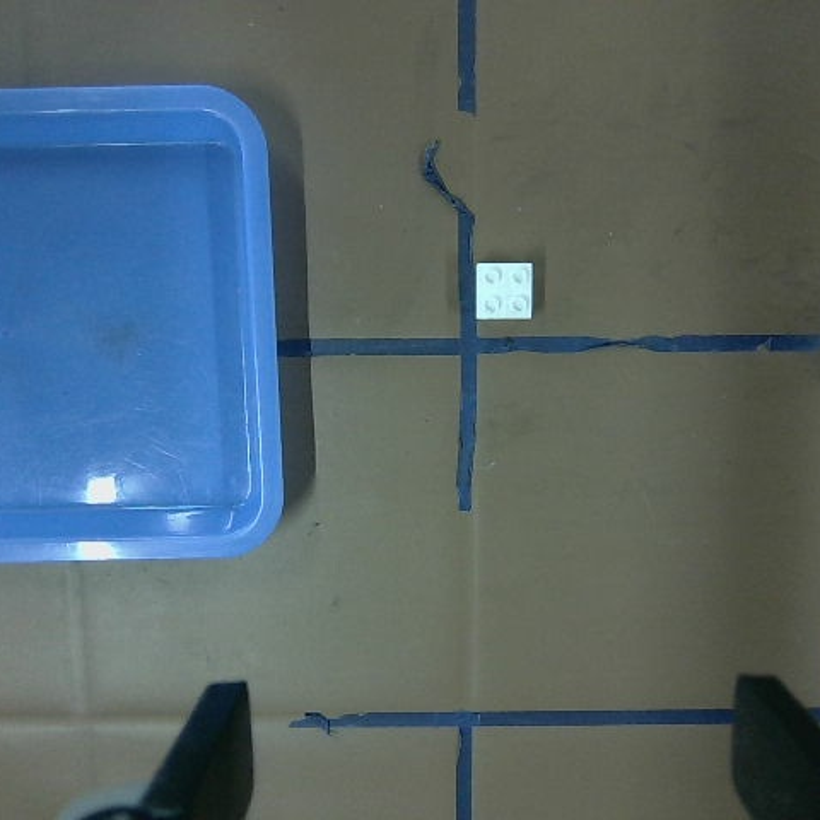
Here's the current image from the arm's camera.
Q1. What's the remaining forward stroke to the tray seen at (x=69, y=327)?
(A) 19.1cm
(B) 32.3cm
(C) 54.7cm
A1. B

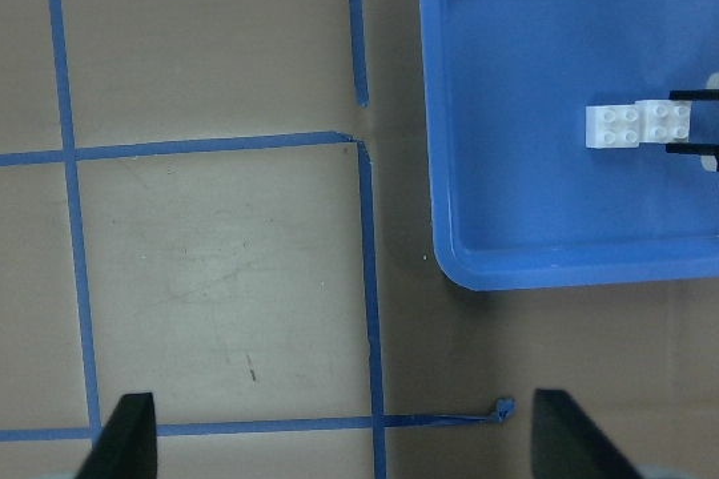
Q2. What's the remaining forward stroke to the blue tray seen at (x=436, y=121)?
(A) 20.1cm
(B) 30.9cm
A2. B

